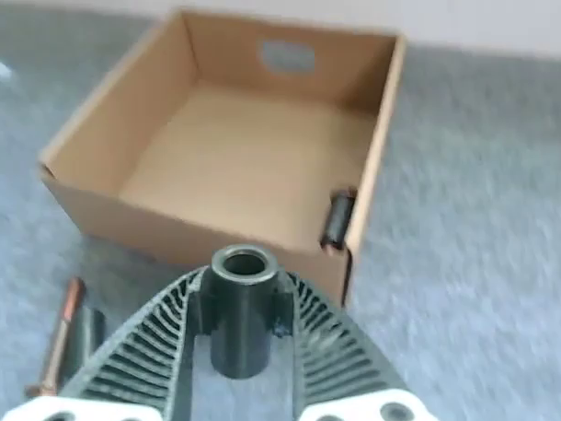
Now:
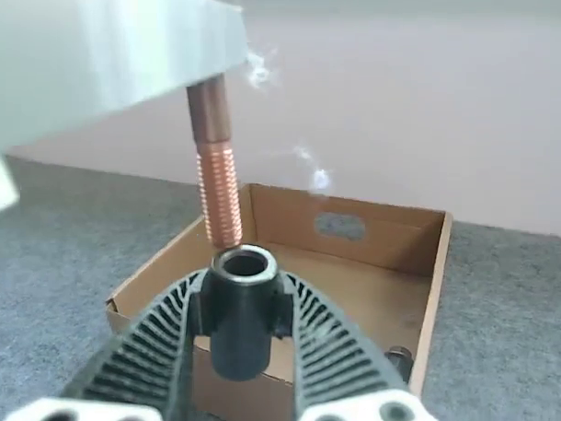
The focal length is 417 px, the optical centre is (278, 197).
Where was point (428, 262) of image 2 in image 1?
[379, 94]
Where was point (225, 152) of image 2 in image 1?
moved
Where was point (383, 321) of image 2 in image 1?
[332, 161]
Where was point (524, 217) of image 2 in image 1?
[482, 35]
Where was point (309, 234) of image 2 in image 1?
[253, 69]
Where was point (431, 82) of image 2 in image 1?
out of view
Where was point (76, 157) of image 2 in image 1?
out of view
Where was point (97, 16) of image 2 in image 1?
out of view
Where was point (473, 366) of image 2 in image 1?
[415, 197]
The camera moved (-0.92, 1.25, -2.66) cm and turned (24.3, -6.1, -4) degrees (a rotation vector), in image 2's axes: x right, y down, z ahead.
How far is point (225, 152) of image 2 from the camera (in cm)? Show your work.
Match in image 1: it moved, so can't triangulate
Depth ≈ 11.2 cm
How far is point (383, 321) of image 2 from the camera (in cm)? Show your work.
Match in image 1: (332, 161)
Lens distortion: small
Without the rotation = (332, 161) rotated by (-24.3, 6.1, 4) degrees = (379, 351)
Parallax in y = 351 − 321 = 30 px
Pixels from centre = 351 − 197 = 154 px
Depth = (focal length × move down − pixels from centre × move ahead) / parallax = (417 × 1.25 − 154 × (-2.66)) / 30 = (521.25 − (-409.64)) / 30 = 930.89 / 30 = 31.0 cm
